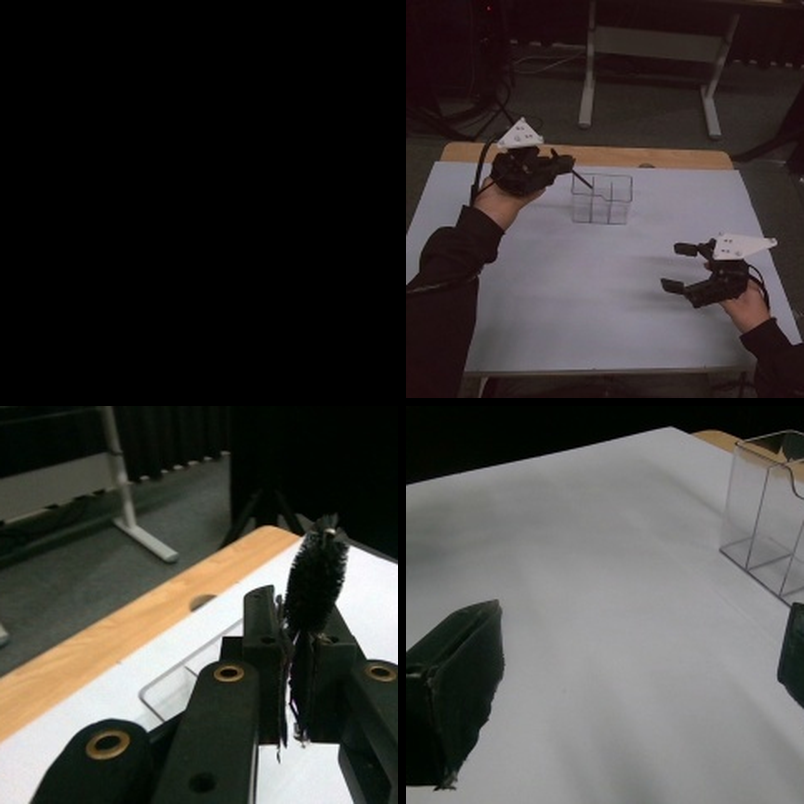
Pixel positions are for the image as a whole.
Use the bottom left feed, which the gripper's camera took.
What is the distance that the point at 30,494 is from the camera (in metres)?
1.558

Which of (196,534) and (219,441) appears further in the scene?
(219,441)

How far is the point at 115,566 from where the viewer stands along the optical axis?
1709 millimetres

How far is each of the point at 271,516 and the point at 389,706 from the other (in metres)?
1.531

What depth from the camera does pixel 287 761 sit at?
316 millimetres

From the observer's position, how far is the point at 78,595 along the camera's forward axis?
156.0cm

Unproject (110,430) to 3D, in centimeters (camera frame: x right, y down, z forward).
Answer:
(-36.2, -72.9, 156.0)

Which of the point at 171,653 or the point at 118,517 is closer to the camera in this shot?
the point at 171,653

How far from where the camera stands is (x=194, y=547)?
70.16 inches

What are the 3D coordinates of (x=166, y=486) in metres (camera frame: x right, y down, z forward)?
(-0.198, -0.759, 2.355)

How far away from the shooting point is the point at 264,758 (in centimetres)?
32.0

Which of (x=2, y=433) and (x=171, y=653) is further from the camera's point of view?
(x=2, y=433)

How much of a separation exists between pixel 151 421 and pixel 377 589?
2.085m

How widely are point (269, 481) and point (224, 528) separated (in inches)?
21.51

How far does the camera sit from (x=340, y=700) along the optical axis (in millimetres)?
77

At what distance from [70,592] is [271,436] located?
1010mm

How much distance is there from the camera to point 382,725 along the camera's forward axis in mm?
57
